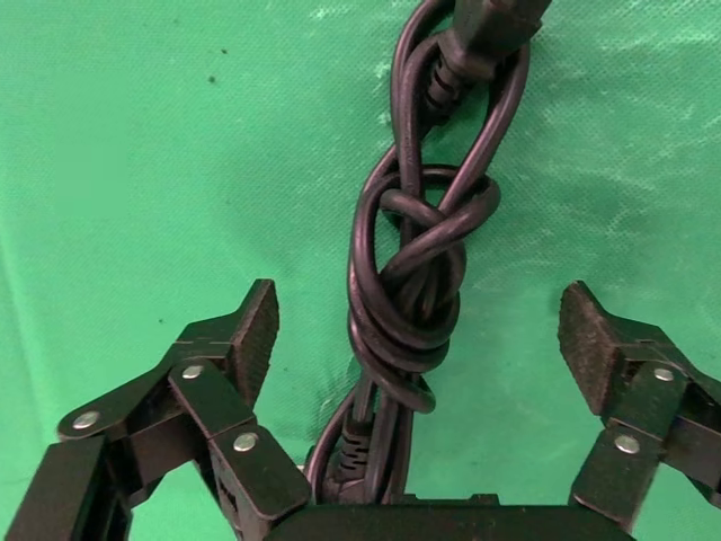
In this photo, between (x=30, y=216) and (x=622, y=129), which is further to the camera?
(x=30, y=216)

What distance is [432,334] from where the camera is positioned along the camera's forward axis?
0.15m

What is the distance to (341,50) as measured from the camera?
0.529 feet

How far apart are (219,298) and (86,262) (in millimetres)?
60

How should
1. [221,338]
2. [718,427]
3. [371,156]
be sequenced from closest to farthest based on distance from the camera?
[718,427], [221,338], [371,156]

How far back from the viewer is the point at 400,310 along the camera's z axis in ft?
0.49

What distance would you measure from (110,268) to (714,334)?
0.770 feet

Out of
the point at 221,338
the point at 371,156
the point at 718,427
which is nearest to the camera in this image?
the point at 718,427

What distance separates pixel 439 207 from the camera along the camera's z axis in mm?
144

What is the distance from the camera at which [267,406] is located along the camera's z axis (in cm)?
21.7

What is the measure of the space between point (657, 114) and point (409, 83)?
0.256 feet

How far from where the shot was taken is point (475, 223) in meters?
0.14

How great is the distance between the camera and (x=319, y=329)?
19.8 centimetres

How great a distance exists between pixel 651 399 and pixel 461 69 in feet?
0.31

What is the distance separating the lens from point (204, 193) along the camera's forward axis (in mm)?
189

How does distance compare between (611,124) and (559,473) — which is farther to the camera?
(559,473)

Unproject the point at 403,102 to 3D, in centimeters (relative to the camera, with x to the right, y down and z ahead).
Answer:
(1.3, -5.0, 14.5)

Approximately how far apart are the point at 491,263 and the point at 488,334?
0.093ft

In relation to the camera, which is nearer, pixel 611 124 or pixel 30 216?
pixel 611 124

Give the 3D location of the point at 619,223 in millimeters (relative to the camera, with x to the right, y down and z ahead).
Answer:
(87, -16, 160)

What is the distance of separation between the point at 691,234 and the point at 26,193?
25.1 centimetres

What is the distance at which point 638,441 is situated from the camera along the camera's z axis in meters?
0.09

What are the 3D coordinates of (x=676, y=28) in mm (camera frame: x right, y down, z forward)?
(93, -71, 138)
